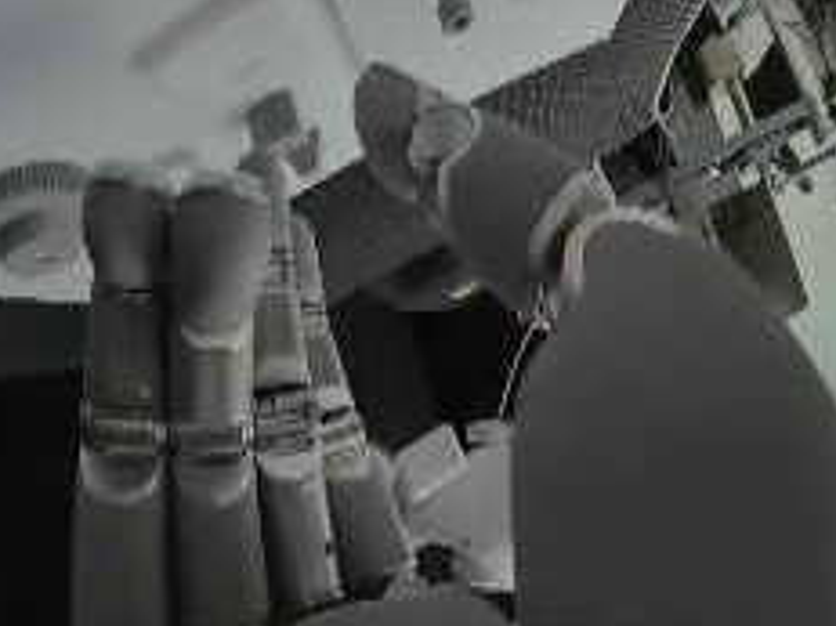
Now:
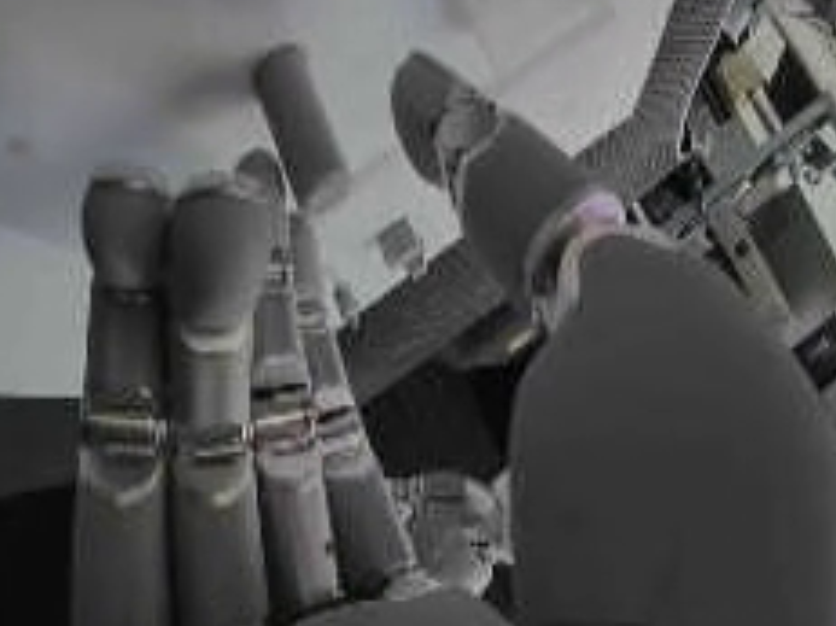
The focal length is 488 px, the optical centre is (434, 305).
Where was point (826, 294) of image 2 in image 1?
[785, 301]
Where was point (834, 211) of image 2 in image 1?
[797, 220]
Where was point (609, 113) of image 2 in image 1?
[580, 27]
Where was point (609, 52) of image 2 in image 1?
out of view
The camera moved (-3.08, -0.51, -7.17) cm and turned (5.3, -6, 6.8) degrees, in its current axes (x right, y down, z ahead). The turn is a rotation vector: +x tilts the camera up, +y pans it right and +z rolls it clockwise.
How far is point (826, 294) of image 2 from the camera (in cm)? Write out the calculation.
In image 1: (785, 301)
Lens distortion: too large to triangulate
Depth: about 106.5 cm
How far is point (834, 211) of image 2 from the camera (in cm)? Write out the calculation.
In image 1: (797, 220)
Lens distortion: too large to triangulate
Depth: about 250.0 cm
